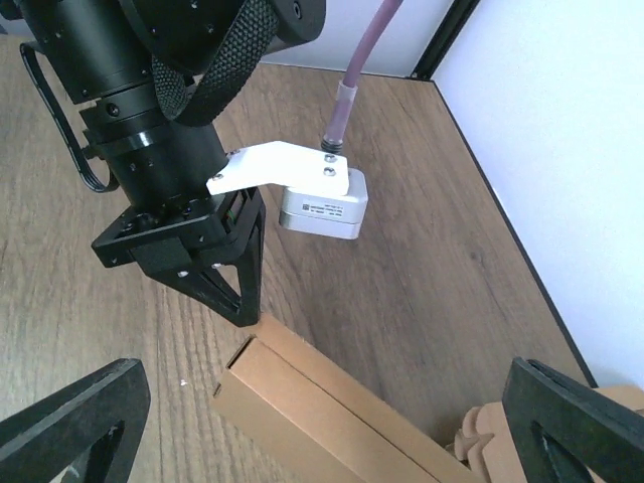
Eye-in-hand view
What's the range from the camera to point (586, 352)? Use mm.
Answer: 547 mm
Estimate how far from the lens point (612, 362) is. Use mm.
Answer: 516 mm
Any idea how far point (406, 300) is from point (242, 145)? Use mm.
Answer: 303 mm
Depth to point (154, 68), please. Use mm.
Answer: 168 mm
